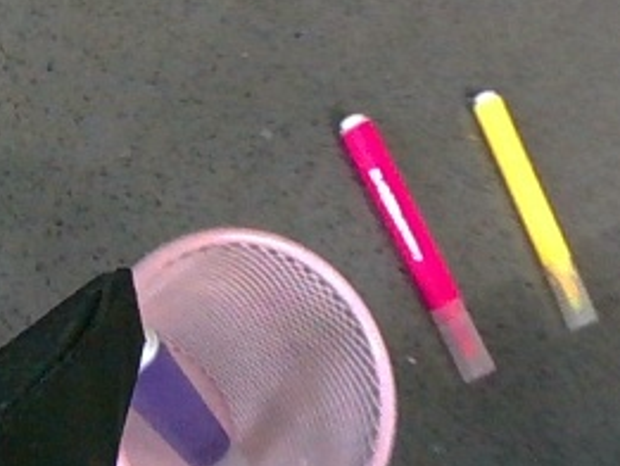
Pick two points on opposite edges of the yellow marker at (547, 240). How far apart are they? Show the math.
True size ~ 13.2 cm
Edges: (483, 94), (585, 324)
Size in pixels = sqrt((585 - 483)**2 + (324 - 94)**2) = 252 px
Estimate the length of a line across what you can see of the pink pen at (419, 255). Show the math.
True size ~ 13.3 cm
Edges: (351, 118), (481, 377)
Size in pixels = sqrt((481 - 351)**2 + (377 - 118)**2) = 290 px
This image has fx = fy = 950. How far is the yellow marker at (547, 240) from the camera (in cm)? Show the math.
Distance = focal length * true size / size in pixels = 950 * 13.2 / 252 = 49.8 cm
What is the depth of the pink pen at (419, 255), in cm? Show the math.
Distance = focal length * true size / size in pixels = 950 * 13.3 / 290 = 43.6 cm
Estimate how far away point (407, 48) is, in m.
0.515
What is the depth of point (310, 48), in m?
0.472
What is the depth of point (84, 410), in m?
0.086
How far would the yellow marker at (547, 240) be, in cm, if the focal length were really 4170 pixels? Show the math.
Distance = focal length * true size / size in pixels = 4170 * 13.2 / 252 = 218.4 cm
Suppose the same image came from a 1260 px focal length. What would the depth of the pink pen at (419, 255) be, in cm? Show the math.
Distance = focal length * true size / size in pixels = 1260 * 13.3 / 290 = 57.8 cm
